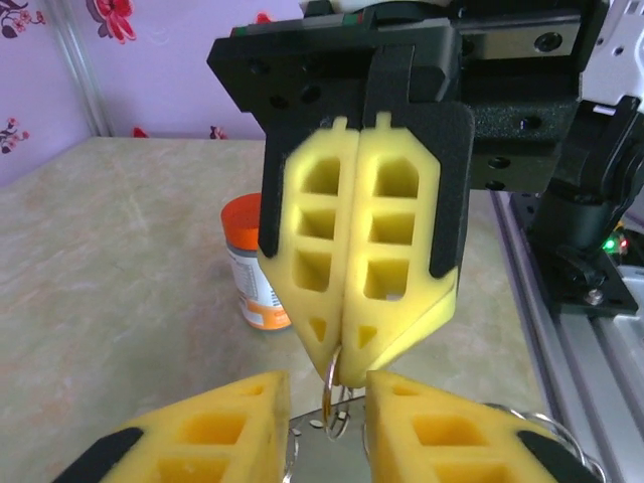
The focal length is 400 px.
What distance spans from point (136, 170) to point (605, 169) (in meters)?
0.61

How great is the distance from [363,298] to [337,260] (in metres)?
0.01

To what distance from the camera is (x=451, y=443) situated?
0.07 meters

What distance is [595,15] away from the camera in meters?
0.09

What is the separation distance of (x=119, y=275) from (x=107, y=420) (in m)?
0.17

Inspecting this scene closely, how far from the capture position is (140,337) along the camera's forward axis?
0.34 meters

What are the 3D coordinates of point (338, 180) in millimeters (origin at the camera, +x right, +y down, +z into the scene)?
(4, -16, 106)

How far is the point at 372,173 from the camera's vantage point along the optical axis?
0.312 ft

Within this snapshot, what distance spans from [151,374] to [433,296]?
0.940 feet

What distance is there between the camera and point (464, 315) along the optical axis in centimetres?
34.2

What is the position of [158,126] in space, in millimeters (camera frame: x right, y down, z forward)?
(-328, -230, 789)

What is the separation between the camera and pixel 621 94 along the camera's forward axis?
0.972ft

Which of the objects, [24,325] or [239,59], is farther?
[24,325]

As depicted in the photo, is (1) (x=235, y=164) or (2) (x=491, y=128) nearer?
(2) (x=491, y=128)

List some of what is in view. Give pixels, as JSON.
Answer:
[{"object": "keyring", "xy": [329, 397]}]

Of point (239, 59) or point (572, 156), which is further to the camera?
point (572, 156)

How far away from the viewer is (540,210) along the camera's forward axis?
1.276ft

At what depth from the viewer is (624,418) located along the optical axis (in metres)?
0.26
